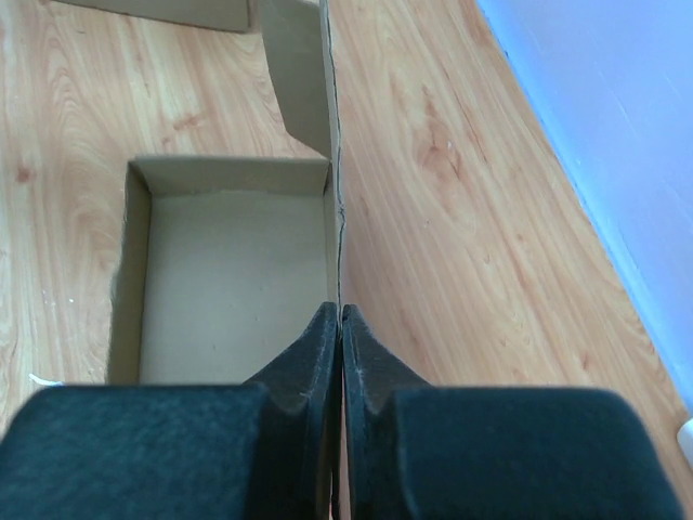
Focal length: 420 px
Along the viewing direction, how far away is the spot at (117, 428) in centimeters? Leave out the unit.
3.2
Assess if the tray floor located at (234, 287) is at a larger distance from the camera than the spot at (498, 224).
no
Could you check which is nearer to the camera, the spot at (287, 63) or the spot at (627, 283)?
spot at (287, 63)
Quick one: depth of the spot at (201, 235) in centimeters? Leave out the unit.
42.4
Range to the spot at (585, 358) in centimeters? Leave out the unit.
44.8
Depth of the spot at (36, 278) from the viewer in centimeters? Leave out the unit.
39.2
